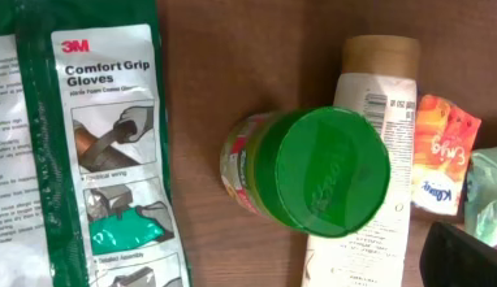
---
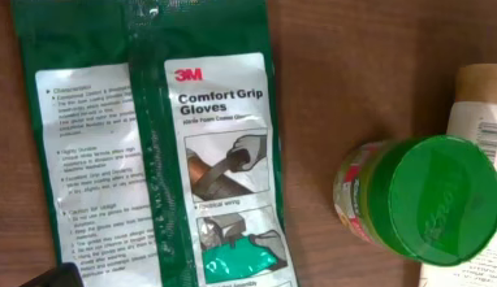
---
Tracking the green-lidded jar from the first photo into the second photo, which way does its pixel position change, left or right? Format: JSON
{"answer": "right"}
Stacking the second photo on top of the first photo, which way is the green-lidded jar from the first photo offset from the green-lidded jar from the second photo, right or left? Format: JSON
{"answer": "left"}
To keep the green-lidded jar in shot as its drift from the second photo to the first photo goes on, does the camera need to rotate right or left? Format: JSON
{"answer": "left"}
